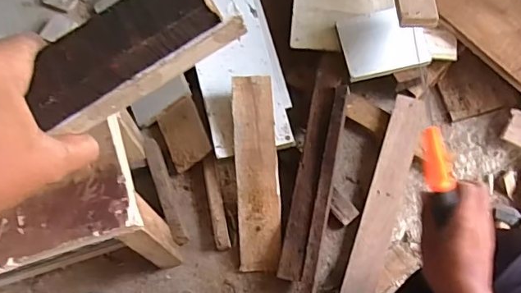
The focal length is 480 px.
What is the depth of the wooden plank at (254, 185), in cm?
71.6
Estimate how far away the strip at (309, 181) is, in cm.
73.7
